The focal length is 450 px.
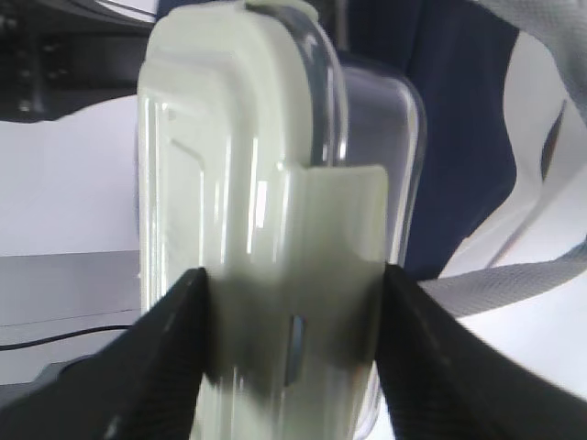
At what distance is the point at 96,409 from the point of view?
0.062m

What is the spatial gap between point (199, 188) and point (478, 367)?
75 mm

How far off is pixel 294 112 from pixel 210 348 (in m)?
0.061

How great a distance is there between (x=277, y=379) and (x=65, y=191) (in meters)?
0.960

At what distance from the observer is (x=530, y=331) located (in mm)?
312

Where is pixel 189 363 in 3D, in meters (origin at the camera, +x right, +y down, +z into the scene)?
(-0.023, 0.034, 0.097)

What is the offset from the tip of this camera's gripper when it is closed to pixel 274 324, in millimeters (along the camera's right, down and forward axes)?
(-3, 1, -21)

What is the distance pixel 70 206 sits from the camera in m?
0.959

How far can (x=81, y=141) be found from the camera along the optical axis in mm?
895

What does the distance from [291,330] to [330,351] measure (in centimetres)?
1.2

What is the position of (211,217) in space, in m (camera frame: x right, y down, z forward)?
(-0.020, 0.004, 0.109)

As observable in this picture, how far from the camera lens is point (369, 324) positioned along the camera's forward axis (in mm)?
108

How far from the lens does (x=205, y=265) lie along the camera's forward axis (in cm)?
11.3

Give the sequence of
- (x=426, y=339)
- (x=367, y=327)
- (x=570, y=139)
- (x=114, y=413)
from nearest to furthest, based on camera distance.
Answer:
(x=114, y=413) < (x=426, y=339) < (x=367, y=327) < (x=570, y=139)

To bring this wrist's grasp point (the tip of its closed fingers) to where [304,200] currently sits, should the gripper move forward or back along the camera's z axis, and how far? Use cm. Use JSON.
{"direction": "back", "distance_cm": 2.7}

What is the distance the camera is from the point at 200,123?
0.368 ft

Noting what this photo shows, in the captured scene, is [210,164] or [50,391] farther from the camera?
[210,164]

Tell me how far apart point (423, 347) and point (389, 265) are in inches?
1.37

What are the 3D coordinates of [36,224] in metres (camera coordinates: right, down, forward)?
(-0.539, 0.044, 0.943)

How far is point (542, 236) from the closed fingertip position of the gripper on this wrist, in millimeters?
250

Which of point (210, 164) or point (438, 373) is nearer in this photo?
point (438, 373)

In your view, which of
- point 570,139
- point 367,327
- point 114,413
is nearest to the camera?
point 114,413

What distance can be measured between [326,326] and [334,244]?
0.064 ft

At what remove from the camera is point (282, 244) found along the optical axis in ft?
0.315

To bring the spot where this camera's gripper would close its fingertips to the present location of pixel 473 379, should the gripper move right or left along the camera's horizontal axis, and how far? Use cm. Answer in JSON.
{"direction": "right", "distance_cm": 2.8}

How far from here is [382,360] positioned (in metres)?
0.110

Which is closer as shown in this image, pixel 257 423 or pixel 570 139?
pixel 257 423
